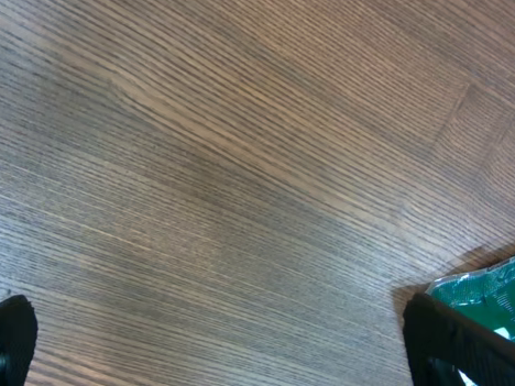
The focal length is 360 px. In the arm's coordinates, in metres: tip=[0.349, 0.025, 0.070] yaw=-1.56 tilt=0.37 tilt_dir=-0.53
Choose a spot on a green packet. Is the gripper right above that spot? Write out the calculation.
Green packet: at (513, 296)
Going straight down, the gripper lands at: (188, 232)
Error right in the picture ≈ 0.197 m
Error up in the picture ≈ -0.048 m
Picture right, in the arm's axes = (cos(yaw), sin(yaw)) = (cos(-1.56), sin(-1.56)) = (0.011, -1.000)
Picture up, in the arm's axes = (-sin(yaw), cos(yaw)) = (1.000, 0.011)
Move = error right × picture right + error up × picture up = 0.197 × (0.011, -1.000) + (-0.048) × (1.000, 0.011) = (-0.046, -0.198) m
Goal = tip + move = (0.349, 0.025) + (-0.046, -0.198) = (0.303, -0.173) m
Length of the move = √((-0.046)² + (-0.198)²) = 0.203 m
Lined up (within 0.02 m)? 0.203 ≥ 0.02, so no
